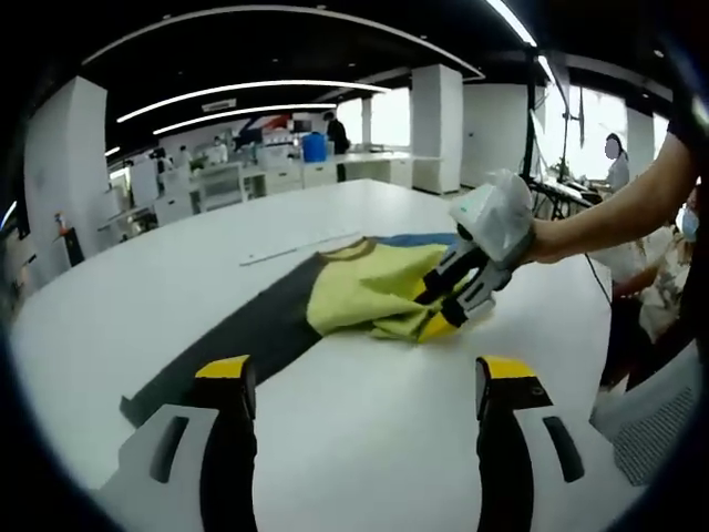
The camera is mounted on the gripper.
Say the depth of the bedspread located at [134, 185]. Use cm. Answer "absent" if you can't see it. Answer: absent
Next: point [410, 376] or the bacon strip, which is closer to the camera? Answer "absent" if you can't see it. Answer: absent
